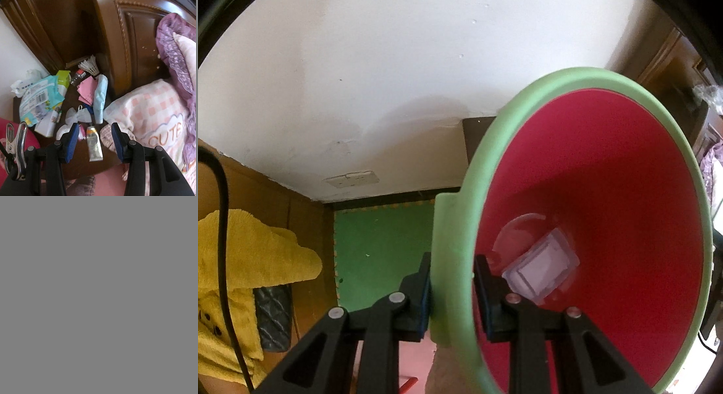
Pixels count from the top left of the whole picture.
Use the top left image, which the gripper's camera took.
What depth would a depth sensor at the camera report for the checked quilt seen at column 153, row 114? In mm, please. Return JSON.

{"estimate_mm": 189}

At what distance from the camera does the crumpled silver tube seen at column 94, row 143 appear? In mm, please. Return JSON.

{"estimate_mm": 241}

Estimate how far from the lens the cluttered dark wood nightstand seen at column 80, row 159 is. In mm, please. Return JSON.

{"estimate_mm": 231}

